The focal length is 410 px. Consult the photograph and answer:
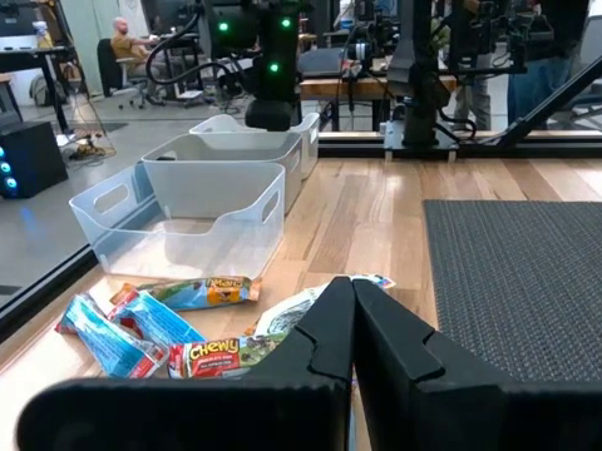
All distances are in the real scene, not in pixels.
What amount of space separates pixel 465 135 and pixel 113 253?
0.592 metres

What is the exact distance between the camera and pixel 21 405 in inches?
11.50

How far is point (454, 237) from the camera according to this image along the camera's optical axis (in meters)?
0.450

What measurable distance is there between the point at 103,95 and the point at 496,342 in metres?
5.401

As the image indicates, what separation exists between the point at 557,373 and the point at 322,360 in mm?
279

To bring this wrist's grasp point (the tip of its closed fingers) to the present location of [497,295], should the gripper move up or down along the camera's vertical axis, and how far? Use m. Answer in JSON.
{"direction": "down", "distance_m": 0.042}

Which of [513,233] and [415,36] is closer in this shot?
[513,233]

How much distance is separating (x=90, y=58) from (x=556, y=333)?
5358 mm

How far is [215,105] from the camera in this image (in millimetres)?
5134

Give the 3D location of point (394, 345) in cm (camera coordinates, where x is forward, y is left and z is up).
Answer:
(6.8, -1.6, -2.0)

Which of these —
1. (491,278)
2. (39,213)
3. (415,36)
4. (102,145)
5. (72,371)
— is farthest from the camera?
(102,145)

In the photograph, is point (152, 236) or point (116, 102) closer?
point (152, 236)

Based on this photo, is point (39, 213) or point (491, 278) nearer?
point (491, 278)

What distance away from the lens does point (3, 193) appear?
2934 millimetres

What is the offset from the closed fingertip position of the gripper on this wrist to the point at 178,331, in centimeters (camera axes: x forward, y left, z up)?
(20.5, 10.9, -6.1)

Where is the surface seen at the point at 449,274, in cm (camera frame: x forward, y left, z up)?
(38.6, -14.4, -4.8)

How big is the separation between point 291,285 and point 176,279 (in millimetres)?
126

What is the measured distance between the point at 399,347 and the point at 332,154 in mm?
710

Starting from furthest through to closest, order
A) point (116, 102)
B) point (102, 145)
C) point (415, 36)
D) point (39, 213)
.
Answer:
point (116, 102)
point (102, 145)
point (39, 213)
point (415, 36)

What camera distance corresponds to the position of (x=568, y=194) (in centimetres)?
52.5

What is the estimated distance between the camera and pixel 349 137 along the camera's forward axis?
795 millimetres

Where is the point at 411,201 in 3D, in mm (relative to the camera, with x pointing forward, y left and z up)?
(551, -153, 34)

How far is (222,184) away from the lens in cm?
51.9

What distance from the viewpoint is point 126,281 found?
434 millimetres

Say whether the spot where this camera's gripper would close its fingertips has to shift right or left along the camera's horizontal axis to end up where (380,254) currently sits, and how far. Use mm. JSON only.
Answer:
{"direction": "right", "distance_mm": 70}

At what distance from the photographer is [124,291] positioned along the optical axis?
1.263ft

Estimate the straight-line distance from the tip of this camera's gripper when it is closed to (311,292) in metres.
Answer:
0.251
